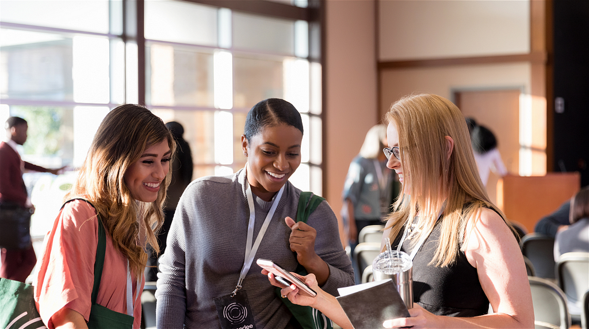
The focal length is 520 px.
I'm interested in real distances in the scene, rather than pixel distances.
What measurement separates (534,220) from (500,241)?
5264 millimetres

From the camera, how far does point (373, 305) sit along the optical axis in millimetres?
1162

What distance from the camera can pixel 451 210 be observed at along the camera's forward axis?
1.42m

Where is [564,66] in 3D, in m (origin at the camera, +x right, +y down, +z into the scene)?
(3.97, -1.44, 7.67)

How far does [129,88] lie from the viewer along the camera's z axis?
548cm

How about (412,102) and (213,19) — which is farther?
(213,19)

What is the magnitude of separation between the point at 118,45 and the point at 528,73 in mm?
5493

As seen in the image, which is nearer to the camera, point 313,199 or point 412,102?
point 412,102

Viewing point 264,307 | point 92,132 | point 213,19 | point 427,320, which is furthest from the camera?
point 213,19

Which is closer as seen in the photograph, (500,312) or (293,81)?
(500,312)

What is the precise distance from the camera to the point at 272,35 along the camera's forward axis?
7035 millimetres

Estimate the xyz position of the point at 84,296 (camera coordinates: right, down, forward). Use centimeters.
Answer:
(-53, 34, 133)

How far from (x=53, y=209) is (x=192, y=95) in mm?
2094

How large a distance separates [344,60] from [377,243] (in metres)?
4.32

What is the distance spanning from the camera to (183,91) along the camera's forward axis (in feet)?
19.9

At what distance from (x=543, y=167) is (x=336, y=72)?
319 centimetres

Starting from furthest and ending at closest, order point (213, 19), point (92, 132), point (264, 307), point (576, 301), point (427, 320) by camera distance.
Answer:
1. point (213, 19)
2. point (92, 132)
3. point (576, 301)
4. point (264, 307)
5. point (427, 320)

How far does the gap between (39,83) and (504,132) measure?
6104 mm

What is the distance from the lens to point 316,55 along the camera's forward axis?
7.38 metres

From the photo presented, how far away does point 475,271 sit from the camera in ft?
4.47

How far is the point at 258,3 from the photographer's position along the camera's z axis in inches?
264

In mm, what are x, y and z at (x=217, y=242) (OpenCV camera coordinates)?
(-236, 240, 1608)

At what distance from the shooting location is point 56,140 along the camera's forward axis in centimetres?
502
